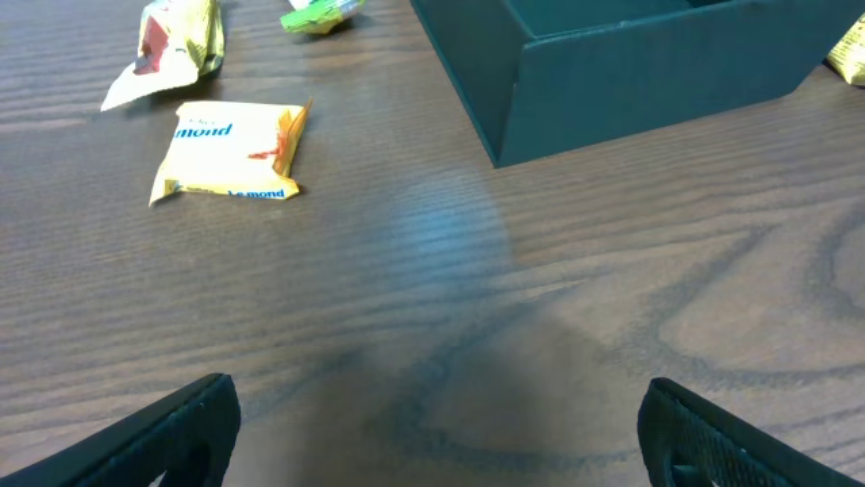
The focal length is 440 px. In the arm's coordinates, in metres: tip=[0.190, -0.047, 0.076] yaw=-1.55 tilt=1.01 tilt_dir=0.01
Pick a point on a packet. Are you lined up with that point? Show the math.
Packet: at (233, 148)
Going straight down, the gripper lands at: (429, 450)
Gap right in the image: about -0.099 m
Gap up in the image: about 0.132 m
Image right, in the arm's axes = (cos(yaw), sin(yaw)) = (cos(-1.55), sin(-1.55)) = (0.021, -1.000)
Image up, in the arm's axes = (-sin(yaw), cos(yaw)) = (1.000, 0.021)
Move = gap right * image right + gap up * image up = -0.099 * (0.021, -1.000) + 0.132 * (1.000, 0.021) = (0.130, 0.102) m
New position = tip + move = (0.190, -0.047) + (0.130, 0.102) = (0.320, 0.055) m
Length of the move = sqrt(0.130^2 + 0.102^2) = 0.165 m
Lined up (within 0.02 m)? 0.165 >= 0.02, so no
